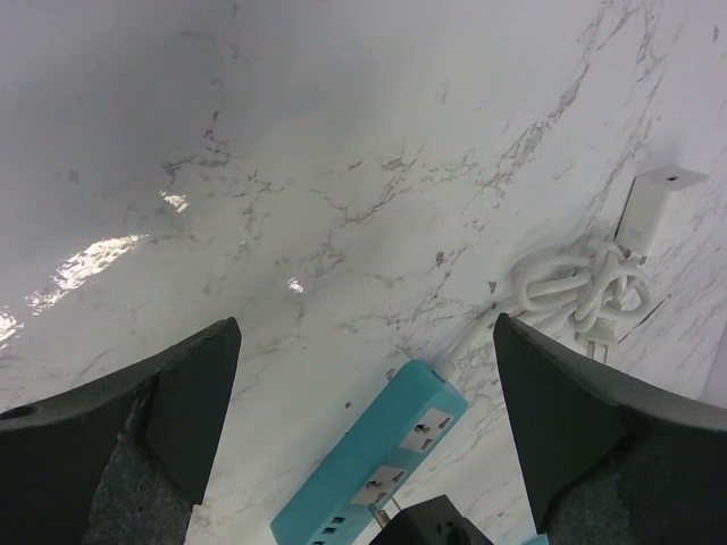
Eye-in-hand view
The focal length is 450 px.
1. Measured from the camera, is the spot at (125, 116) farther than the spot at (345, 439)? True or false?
false
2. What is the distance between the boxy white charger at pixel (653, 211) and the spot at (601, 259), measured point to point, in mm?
62 millimetres
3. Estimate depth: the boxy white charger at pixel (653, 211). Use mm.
328 millimetres
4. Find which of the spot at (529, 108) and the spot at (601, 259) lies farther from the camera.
the spot at (601, 259)
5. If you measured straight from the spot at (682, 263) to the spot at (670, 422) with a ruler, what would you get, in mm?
507 millimetres
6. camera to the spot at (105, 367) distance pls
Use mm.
185 millimetres
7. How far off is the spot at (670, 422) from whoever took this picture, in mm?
63 millimetres
